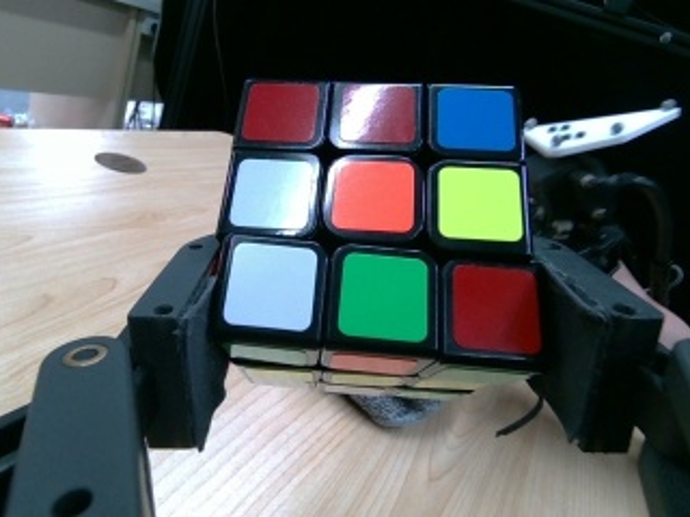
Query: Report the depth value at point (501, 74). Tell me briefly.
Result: 115.3 cm from the camera.
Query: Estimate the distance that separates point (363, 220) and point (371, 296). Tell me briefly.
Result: Straight line: 1.5 cm.
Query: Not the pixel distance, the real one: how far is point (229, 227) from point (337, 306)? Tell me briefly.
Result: ~2.7 cm
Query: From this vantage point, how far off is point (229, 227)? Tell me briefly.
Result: 9.1 cm.
